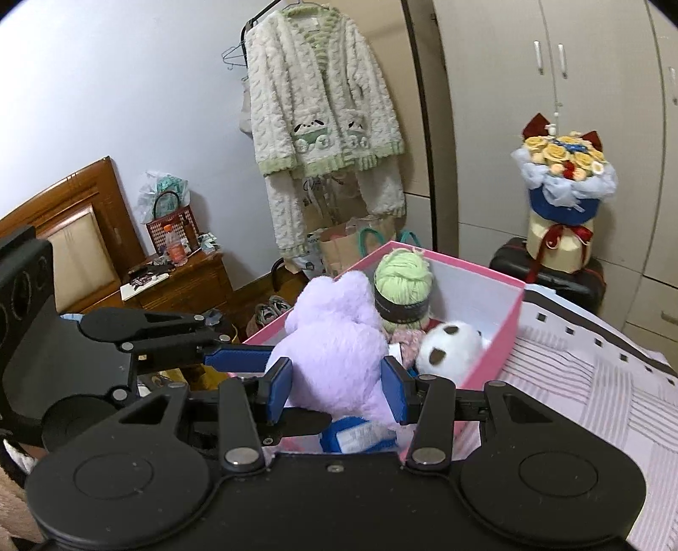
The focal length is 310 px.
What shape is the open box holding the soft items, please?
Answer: Rectangular
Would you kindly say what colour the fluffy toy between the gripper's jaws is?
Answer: The fluffy toy is light purple.
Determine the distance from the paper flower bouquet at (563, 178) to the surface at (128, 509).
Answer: The estimated distance from the surface at (128, 509) to the paper flower bouquet at (563, 178) is 30.1 in.
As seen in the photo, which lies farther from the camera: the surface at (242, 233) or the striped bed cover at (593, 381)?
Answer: Of the surface at (242, 233) and the striped bed cover at (593, 381), the one farther from the camera is the surface at (242, 233).
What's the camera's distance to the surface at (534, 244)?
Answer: From where the picture was taken, the surface at (534, 244) is about 28.0 in away.
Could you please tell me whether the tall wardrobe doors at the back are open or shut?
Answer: They are shut.
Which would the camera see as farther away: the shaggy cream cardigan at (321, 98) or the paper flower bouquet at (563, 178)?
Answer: In this photo, of the shaggy cream cardigan at (321, 98) and the paper flower bouquet at (563, 178), the more distant one is the shaggy cream cardigan.
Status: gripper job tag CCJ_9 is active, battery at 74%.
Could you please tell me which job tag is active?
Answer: The active job tag is CCJ_9.
